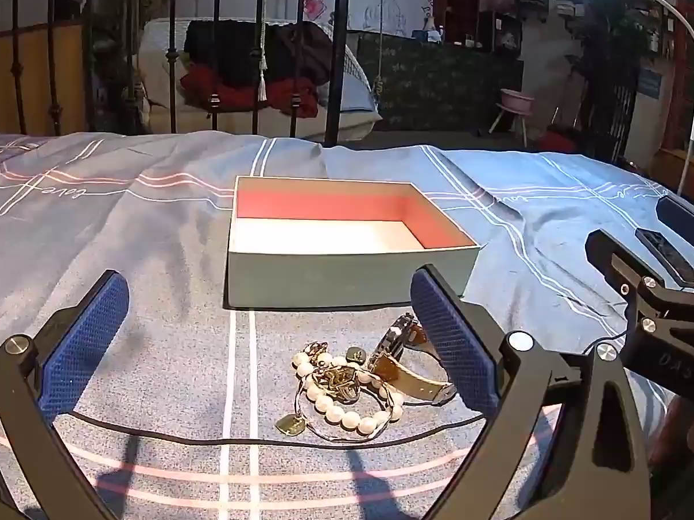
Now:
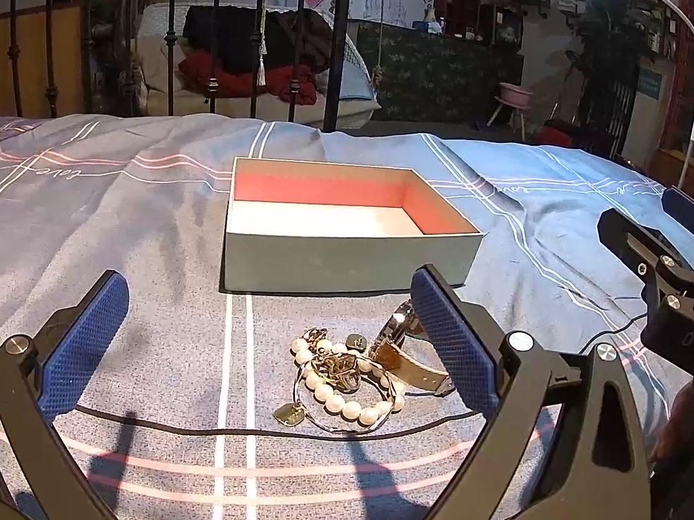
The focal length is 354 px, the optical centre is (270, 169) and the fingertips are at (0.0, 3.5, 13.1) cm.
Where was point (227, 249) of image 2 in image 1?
[230, 266]
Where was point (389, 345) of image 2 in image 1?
[386, 358]
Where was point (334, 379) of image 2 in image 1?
[334, 391]
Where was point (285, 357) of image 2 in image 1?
[287, 370]
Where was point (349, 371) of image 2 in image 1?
[349, 382]
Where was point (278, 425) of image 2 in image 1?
[280, 434]
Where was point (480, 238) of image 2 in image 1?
[477, 251]
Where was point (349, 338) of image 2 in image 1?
[349, 351]
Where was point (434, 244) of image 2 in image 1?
[433, 257]
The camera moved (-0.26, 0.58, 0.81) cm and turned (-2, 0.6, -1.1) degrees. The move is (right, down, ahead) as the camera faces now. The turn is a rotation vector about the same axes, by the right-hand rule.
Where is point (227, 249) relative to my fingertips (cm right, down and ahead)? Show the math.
In image 1: (230, 266)
Lens distortion: small
Corrected for the turn = (230, 266) rotated by (2, -0.6, 1.1) degrees = (225, 252)
Parallax in y = 252 - 249 = 3 px, too small to triangulate
Depth ≈ 22.4 cm
Right of the camera ≈ -2.8 cm
Down from the camera ≈ 5.2 cm
Offset = (right, down, depth) - fingertips = (-2.8, 5.2, 22.4) - (0.0, 3.5, 13.1) = (-2.8, 1.7, 9.3) cm
Between the fingers? no
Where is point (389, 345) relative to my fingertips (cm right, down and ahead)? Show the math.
In image 1: (386, 358)
Lens distortion: too large to triangulate
Depth ≈ 16.6 cm
Right of the camera ≈ 6.4 cm
Down from the camera ≈ 9.5 cm
Offset = (right, down, depth) - fingertips = (6.4, 9.5, 16.6) - (0.0, 3.5, 13.1) = (6.4, 6.0, 3.5) cm
Between the fingers? no
